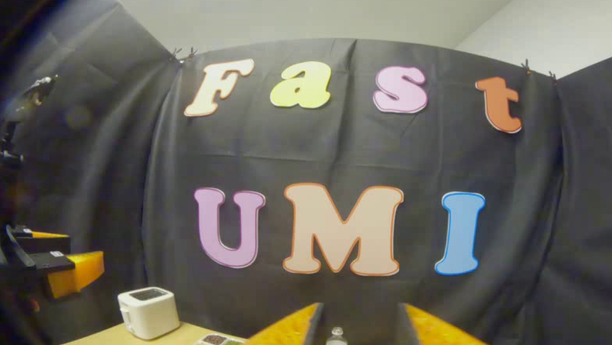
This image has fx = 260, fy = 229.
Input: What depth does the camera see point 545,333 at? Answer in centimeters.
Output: 38.1 centimeters
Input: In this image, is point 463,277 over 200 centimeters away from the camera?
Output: nope
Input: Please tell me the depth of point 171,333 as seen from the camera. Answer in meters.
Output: 0.644 meters
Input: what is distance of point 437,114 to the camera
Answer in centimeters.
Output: 78.9 centimeters
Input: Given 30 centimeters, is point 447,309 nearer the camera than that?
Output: nope
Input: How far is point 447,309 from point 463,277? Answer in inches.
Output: 5.5 inches
